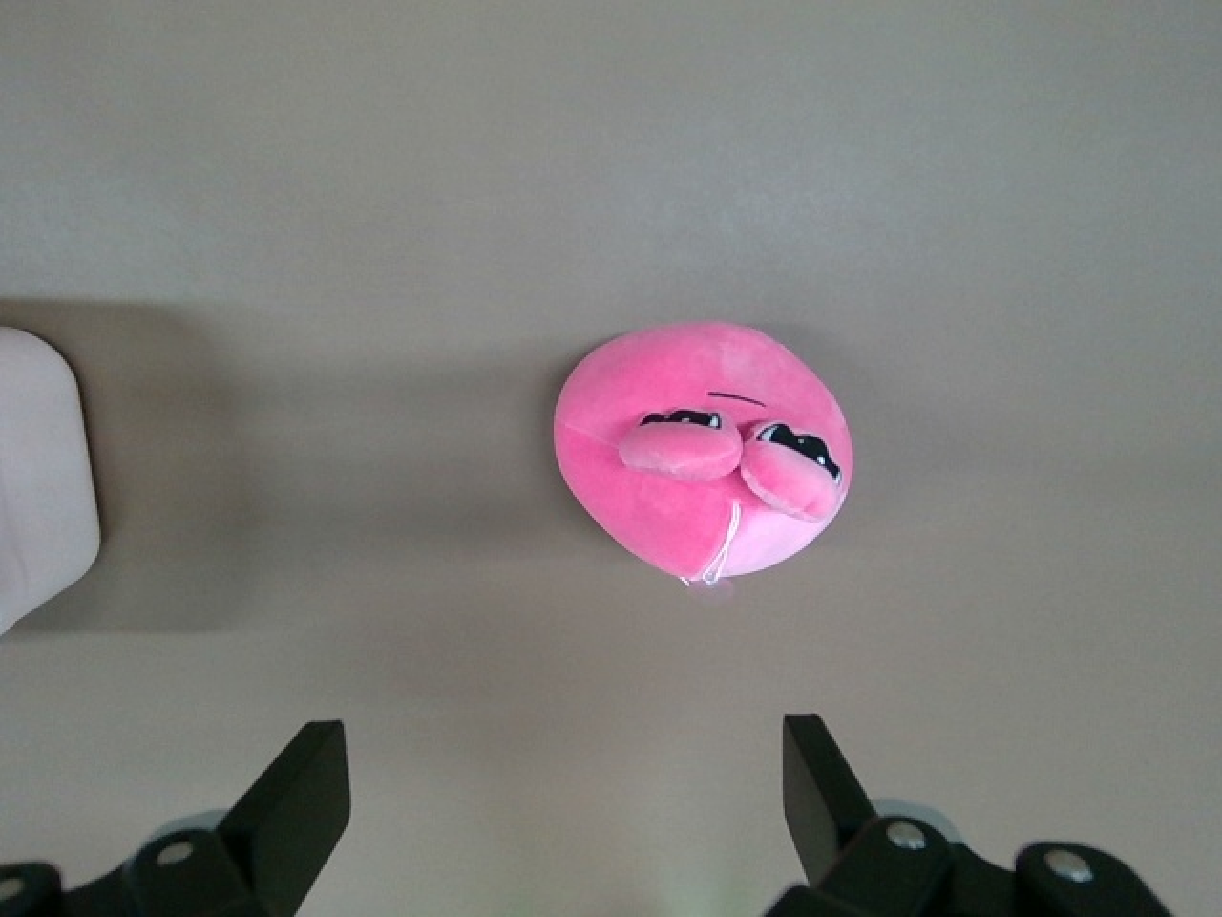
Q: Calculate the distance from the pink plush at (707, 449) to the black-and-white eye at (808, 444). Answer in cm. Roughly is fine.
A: 6 cm
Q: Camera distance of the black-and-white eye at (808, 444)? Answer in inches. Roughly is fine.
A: 15 in
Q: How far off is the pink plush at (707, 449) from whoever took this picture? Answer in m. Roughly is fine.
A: 0.36 m
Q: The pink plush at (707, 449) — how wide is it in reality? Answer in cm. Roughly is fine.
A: 17 cm
